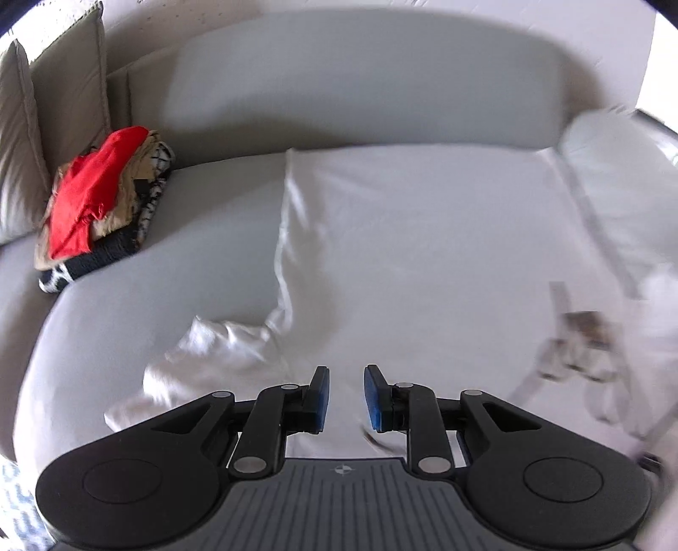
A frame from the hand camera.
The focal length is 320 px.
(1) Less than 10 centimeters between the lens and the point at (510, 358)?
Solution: no
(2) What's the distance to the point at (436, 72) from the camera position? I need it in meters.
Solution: about 0.403 meters
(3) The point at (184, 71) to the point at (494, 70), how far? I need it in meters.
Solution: about 0.561 meters
